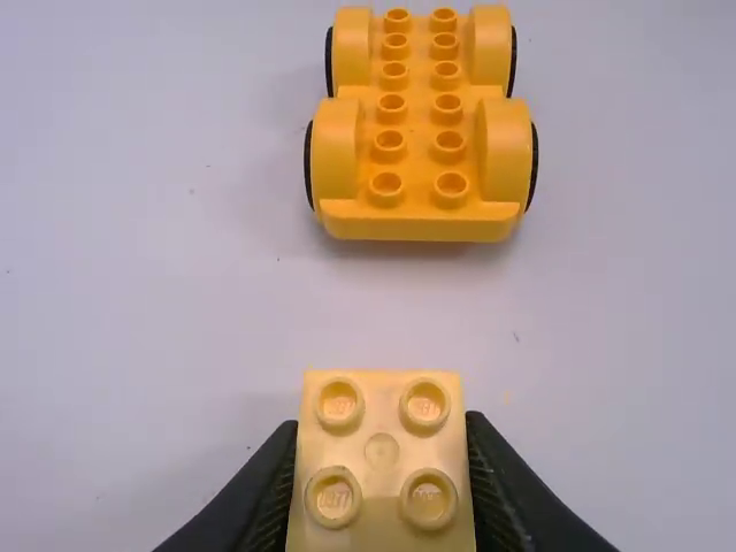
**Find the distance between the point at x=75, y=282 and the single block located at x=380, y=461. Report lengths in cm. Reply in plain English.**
Estimated: 10.4 centimeters.

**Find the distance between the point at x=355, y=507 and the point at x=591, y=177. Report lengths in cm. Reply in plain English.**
Estimated: 12.1 centimeters.

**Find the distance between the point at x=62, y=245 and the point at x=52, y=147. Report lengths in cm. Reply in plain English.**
Estimated: 4.8 centimeters.

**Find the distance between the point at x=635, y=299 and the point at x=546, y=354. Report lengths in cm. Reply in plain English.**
Estimated: 3.1 centimeters.

